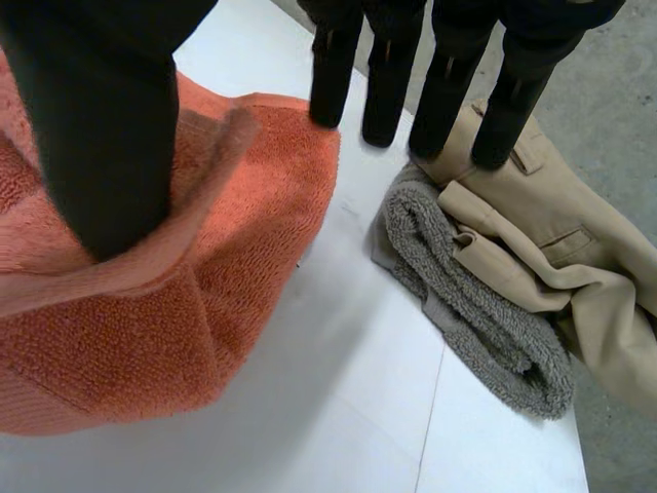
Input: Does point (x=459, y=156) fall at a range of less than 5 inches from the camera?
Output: Nope.
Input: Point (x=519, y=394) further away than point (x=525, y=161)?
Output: Yep.
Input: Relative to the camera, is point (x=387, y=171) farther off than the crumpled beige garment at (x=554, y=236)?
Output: Yep.
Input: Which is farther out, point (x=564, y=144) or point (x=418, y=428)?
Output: Point (x=564, y=144).
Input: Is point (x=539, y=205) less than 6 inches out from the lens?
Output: Nope.
